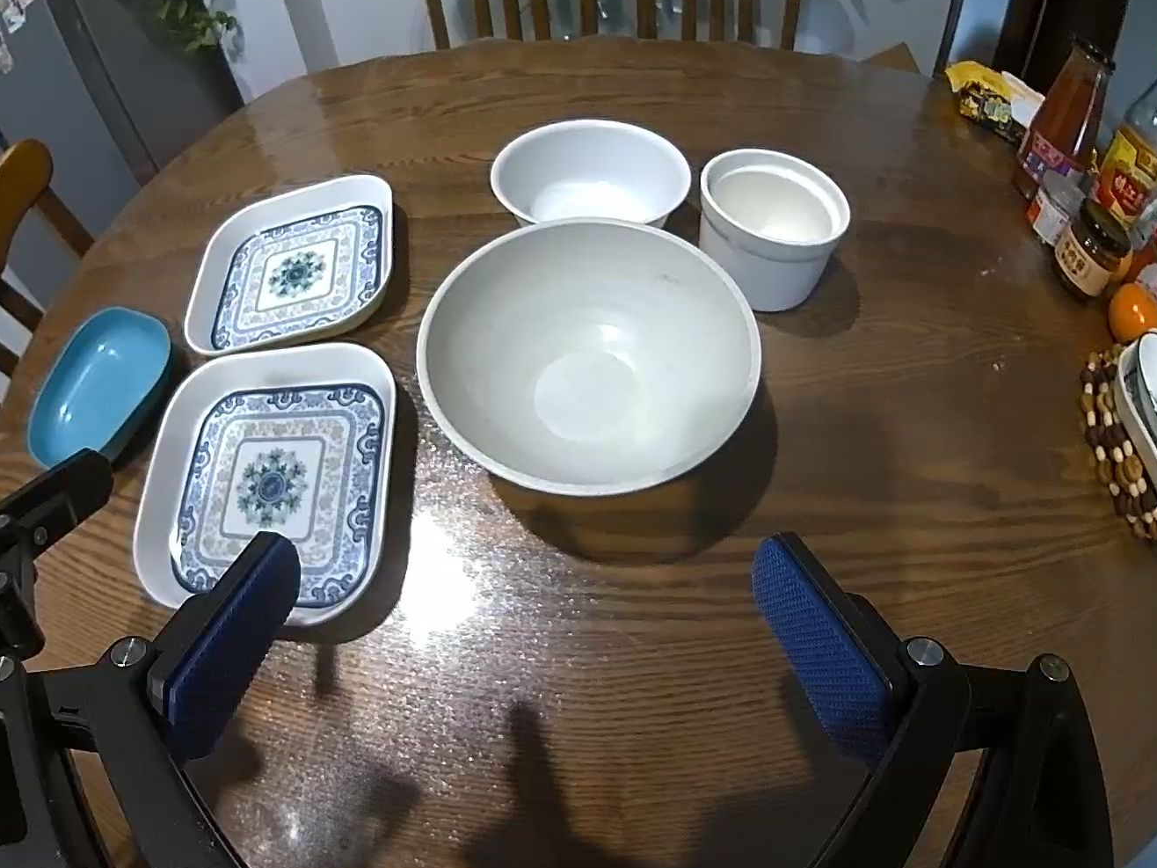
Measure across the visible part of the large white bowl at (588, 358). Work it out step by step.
Physical size ≈ 13.9 cm
Edge pixels: (417, 357), (760, 357)
Size in pixels = 760 - 417 = 343 px
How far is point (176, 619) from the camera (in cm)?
7.0
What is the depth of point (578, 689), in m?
0.19
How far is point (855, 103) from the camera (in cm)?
42.6
